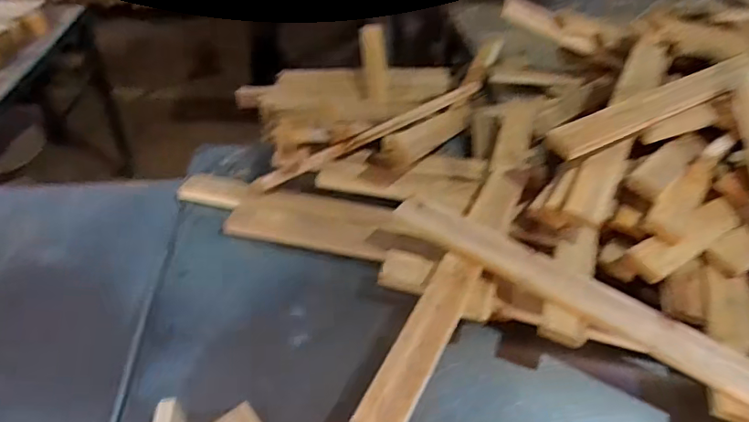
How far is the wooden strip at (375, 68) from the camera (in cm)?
143.4
